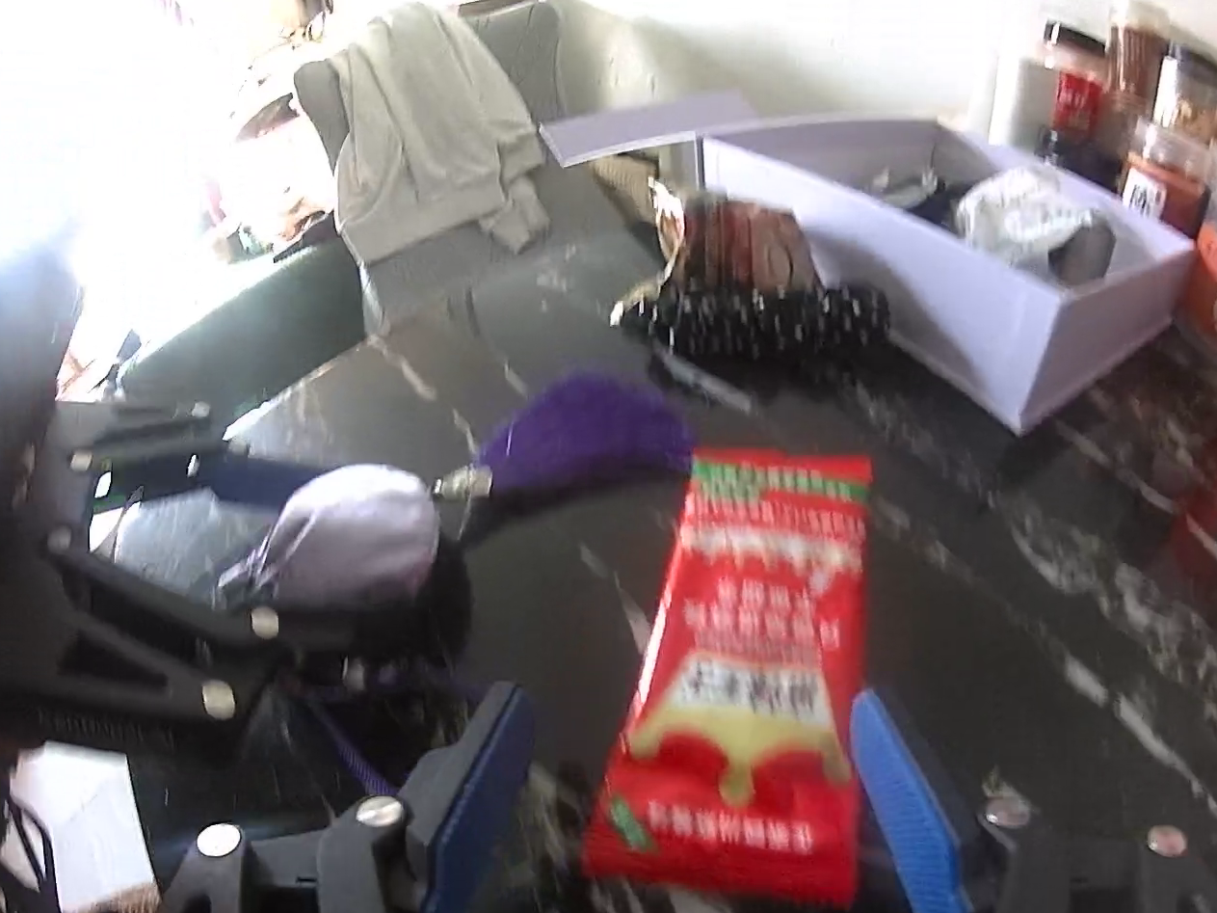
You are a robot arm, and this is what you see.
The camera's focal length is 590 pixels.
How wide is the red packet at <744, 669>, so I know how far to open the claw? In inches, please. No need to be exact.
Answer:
2 inches
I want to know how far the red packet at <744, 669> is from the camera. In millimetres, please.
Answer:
141 millimetres
